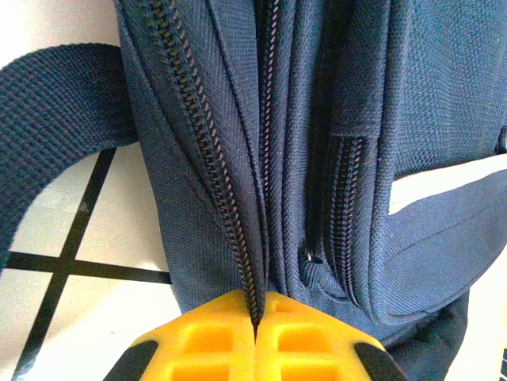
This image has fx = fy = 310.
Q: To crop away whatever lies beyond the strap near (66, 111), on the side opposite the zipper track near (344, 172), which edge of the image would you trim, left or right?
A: left
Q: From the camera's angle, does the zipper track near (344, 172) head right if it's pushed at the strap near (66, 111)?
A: no
